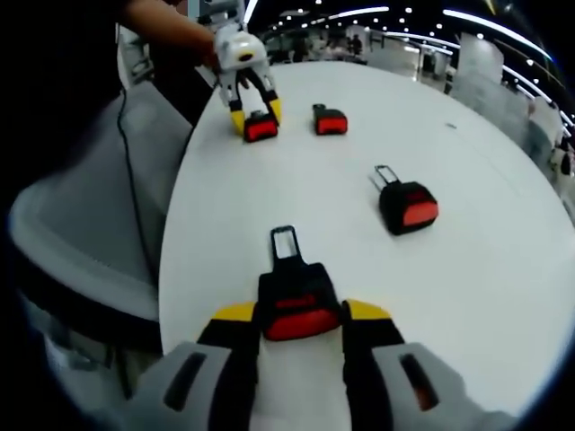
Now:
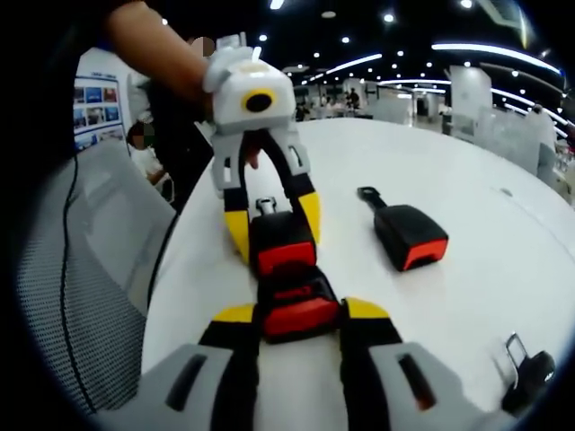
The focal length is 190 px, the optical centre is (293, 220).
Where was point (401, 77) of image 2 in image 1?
[408, 32]
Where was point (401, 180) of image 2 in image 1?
[351, 104]
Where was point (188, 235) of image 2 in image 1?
[205, 134]
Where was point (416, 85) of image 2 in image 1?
[424, 42]
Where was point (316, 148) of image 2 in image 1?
[299, 84]
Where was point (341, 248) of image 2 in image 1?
[292, 128]
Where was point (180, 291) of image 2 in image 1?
[203, 153]
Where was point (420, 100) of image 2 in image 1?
[428, 56]
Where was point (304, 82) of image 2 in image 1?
[304, 25]
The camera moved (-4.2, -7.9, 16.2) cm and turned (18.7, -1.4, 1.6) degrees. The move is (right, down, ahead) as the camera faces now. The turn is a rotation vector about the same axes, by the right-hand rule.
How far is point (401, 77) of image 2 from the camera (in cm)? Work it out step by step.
Same point in image 1: (408, 32)
Lens distortion: too large to triangulate
Depth ≈ 365.9 cm
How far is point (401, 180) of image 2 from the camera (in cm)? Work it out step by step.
Same point in image 1: (351, 104)
Lens distortion: too large to triangulate
Depth ≈ 28.3 cm
